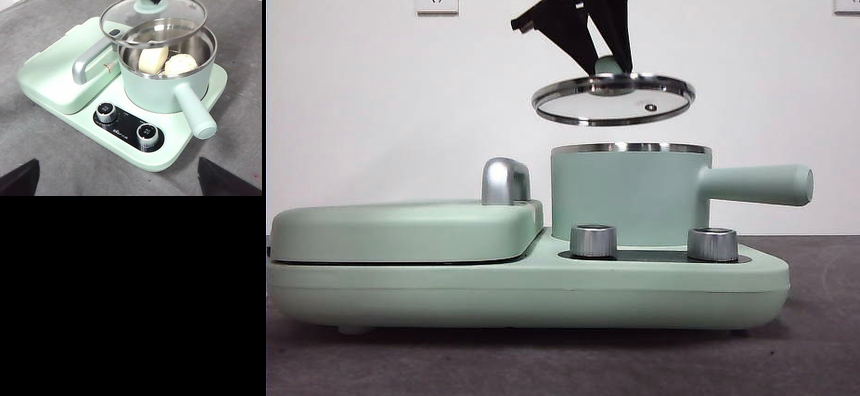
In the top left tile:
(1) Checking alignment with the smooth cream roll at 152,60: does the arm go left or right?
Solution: right
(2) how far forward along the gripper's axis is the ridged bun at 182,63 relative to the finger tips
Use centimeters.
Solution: 28.1 cm
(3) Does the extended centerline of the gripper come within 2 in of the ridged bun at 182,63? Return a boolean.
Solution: false
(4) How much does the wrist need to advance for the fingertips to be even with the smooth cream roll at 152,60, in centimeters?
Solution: 30.0 cm
